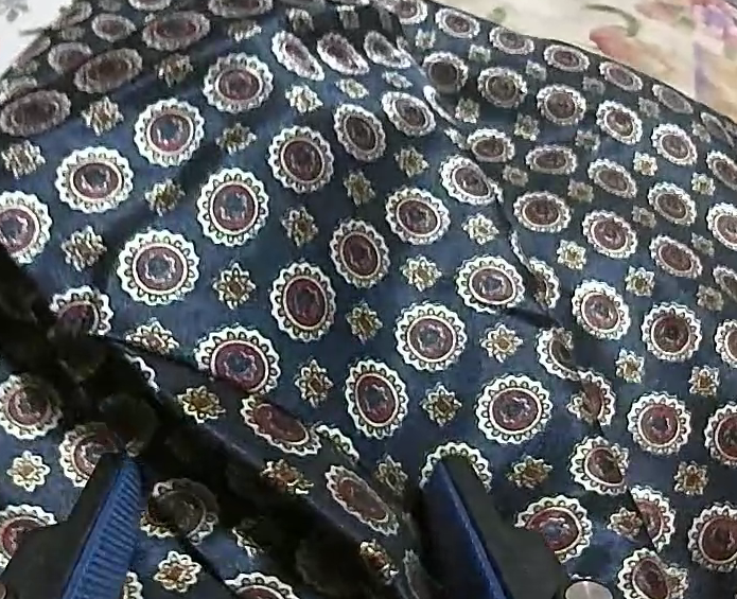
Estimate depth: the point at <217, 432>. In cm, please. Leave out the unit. 11.5
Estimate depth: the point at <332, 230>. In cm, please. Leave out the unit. 14.6
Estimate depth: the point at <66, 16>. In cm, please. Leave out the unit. 19.4
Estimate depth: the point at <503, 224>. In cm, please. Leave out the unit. 16.4
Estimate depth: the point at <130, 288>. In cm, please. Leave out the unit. 12.4
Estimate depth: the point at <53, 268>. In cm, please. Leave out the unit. 12.2
